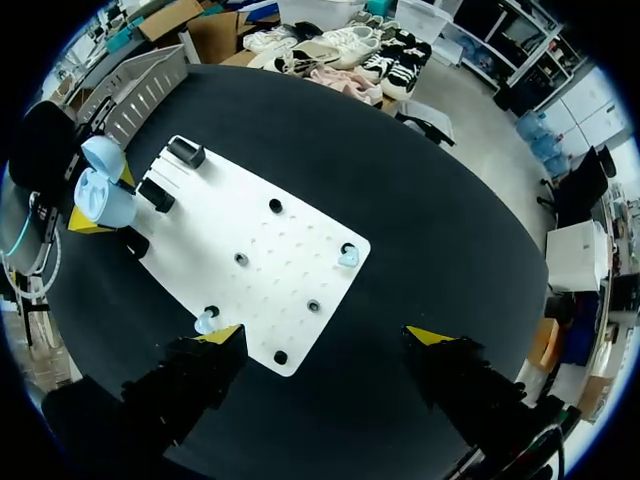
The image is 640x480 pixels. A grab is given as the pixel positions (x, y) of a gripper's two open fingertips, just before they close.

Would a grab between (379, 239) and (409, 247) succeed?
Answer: No

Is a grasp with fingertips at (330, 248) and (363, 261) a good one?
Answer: Yes

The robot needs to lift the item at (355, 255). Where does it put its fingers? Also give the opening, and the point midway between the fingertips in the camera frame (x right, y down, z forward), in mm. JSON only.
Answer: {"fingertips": [[327, 249], [364, 263]], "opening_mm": 37, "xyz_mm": [20, 5, 191]}

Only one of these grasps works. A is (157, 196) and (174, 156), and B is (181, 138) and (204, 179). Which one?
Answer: B

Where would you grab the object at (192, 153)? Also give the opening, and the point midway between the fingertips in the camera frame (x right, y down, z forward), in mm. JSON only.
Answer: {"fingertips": [[179, 172], [202, 143]], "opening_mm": 44, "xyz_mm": [-158, -111, 196]}

